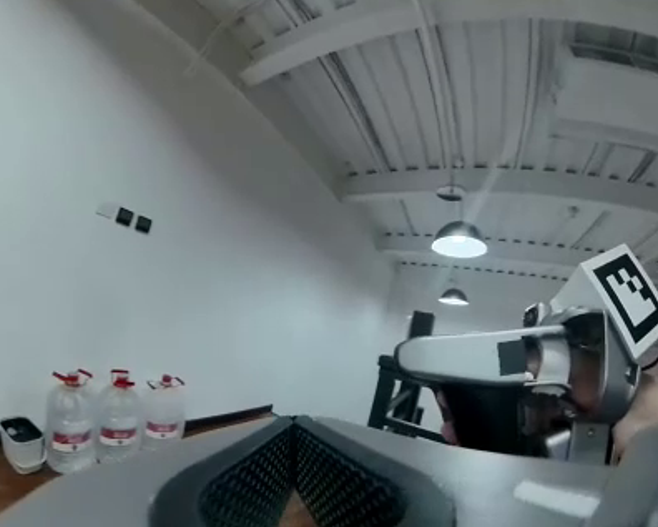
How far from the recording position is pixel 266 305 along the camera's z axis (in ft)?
7.44

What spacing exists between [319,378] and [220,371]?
1.83 metres

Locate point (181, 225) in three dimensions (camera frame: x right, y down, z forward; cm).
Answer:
(-95.7, -27.6, 148.4)

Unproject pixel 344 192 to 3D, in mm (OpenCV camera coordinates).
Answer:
(217, -948, 3340)

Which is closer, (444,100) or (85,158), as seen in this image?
(85,158)

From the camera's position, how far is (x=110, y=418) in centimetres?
84.6

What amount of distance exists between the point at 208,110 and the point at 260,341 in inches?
77.88

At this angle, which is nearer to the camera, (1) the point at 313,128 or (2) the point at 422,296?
(1) the point at 313,128

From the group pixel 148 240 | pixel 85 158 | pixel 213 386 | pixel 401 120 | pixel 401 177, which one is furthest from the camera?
pixel 401 177

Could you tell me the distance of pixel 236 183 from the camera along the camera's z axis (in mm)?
1881

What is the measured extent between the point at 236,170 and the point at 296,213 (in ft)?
2.79

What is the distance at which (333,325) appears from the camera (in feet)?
11.57

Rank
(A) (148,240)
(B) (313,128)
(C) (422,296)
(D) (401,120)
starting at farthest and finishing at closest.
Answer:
(C) (422,296), (B) (313,128), (D) (401,120), (A) (148,240)

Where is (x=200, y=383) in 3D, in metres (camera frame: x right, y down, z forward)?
(-0.969, 0.906, 1.606)

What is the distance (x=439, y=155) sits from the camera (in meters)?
2.66

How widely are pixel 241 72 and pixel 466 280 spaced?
6.06m

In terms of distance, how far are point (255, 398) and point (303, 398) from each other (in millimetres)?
972

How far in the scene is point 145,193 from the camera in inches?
49.31

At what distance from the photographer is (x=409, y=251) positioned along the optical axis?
190.02 inches

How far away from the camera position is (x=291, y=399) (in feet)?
8.85

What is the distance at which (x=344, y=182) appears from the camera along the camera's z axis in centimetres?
337.3

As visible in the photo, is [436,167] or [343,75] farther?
[436,167]

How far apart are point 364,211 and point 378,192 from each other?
43.29 inches
